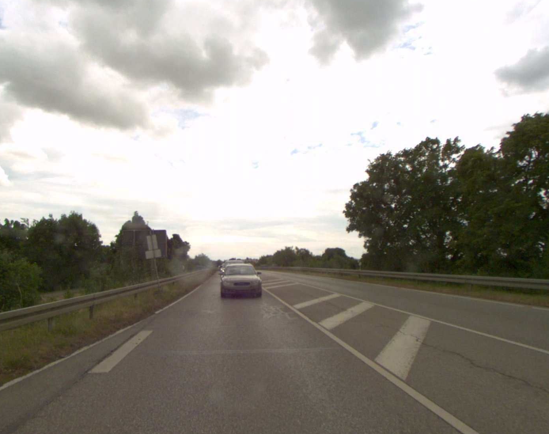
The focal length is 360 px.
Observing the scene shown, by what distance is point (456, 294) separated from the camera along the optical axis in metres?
15.4

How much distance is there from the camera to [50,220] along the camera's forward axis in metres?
39.6

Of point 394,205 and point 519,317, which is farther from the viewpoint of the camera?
point 394,205

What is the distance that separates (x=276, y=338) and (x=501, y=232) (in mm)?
16266

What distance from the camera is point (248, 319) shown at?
33.0 feet

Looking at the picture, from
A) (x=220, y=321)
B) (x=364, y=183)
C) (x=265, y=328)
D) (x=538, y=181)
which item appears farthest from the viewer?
(x=364, y=183)

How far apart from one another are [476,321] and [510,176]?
14334 mm

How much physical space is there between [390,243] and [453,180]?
5.60 metres

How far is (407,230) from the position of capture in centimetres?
2701

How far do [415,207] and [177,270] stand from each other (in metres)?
19.4

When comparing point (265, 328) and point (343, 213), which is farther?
point (343, 213)

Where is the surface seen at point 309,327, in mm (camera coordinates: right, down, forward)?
(794, 2713, 8724)

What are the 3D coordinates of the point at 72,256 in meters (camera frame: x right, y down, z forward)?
(-23.48, 4.46, 38.42)

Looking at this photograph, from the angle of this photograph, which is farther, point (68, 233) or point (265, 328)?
point (68, 233)

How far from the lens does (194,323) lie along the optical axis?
361 inches

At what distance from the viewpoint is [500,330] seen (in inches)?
327

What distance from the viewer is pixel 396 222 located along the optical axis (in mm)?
27282

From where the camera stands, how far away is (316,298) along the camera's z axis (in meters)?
15.1

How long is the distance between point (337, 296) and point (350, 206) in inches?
544

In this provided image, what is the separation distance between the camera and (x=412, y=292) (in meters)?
17.6

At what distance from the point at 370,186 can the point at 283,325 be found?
19.8m

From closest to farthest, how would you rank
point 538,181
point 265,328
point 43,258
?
point 265,328 → point 538,181 → point 43,258

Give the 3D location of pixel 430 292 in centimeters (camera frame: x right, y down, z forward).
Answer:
(672, 341, 1670)
